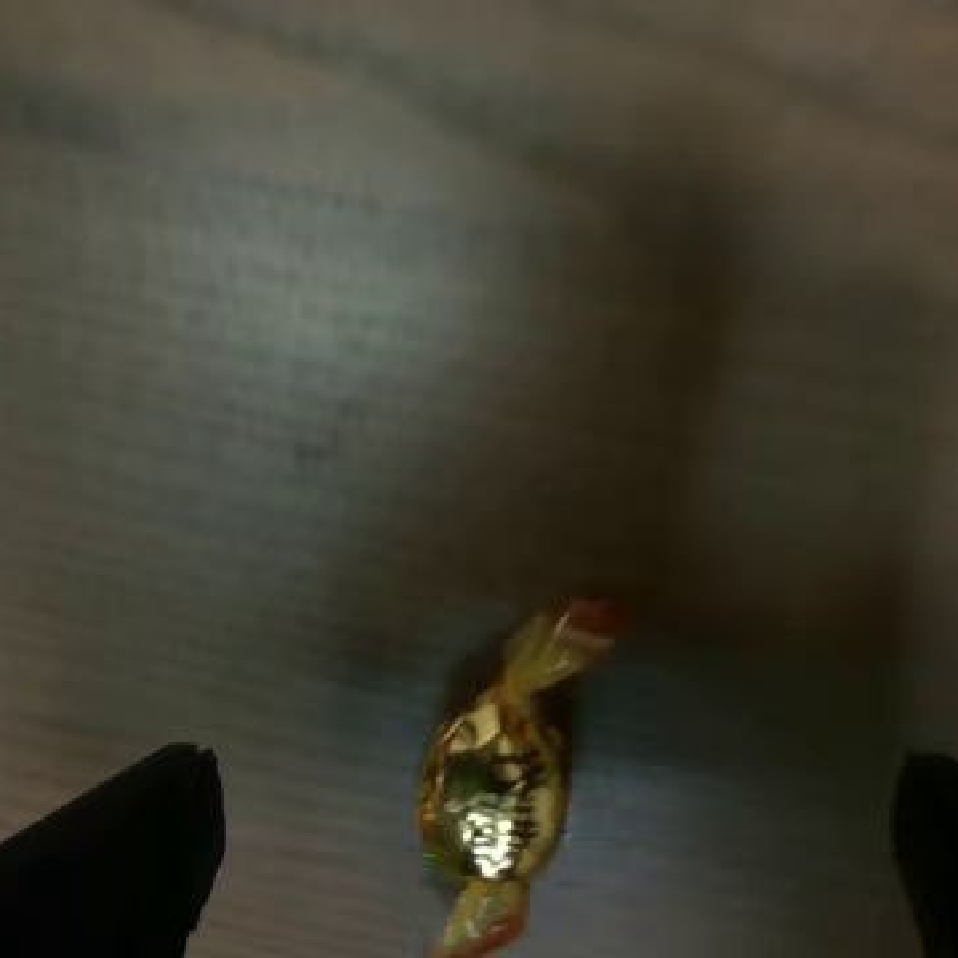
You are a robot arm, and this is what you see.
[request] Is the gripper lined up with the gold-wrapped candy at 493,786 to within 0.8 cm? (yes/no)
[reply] No.
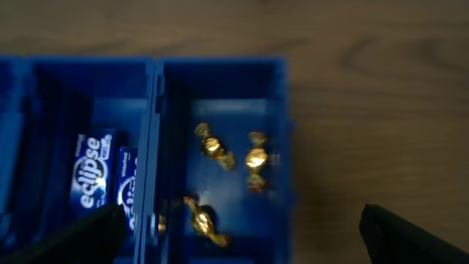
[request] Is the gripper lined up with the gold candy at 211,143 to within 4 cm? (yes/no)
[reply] No.
